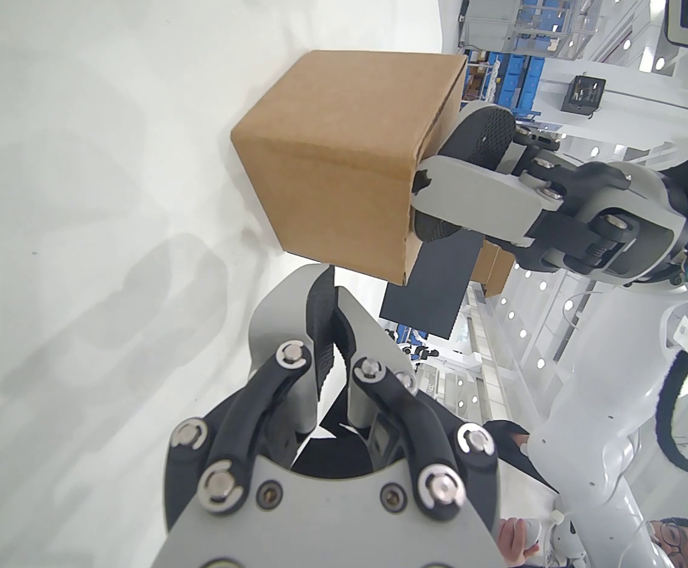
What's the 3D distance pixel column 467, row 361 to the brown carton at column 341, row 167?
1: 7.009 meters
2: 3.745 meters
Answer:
1: 7.009 meters
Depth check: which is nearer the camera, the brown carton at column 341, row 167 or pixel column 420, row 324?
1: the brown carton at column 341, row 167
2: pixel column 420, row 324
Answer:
1: the brown carton at column 341, row 167
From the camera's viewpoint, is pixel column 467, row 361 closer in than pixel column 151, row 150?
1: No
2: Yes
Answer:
1: No
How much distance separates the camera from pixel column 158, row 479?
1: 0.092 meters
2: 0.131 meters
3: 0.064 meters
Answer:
2: 0.131 meters
